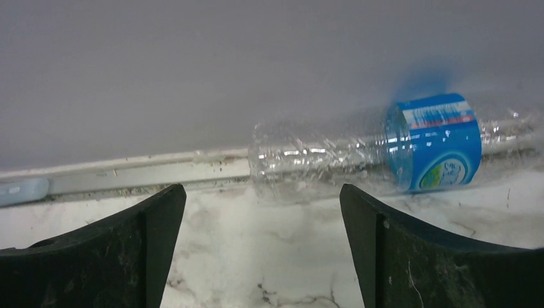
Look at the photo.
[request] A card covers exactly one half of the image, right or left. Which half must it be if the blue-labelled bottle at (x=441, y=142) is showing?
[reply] Left.
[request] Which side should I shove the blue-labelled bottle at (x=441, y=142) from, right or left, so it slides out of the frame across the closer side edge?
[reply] Left.
